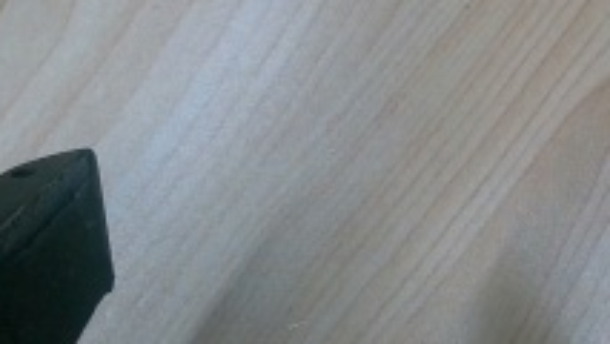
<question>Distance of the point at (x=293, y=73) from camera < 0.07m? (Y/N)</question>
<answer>N</answer>
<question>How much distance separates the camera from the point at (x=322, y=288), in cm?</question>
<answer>Approximately 12.2cm.</answer>
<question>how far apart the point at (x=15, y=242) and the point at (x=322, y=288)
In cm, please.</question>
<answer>Around 6.3cm.</answer>
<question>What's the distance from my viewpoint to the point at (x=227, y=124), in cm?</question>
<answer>Roughly 13.6cm.</answer>
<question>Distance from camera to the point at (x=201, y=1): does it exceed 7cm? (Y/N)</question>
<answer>Y</answer>
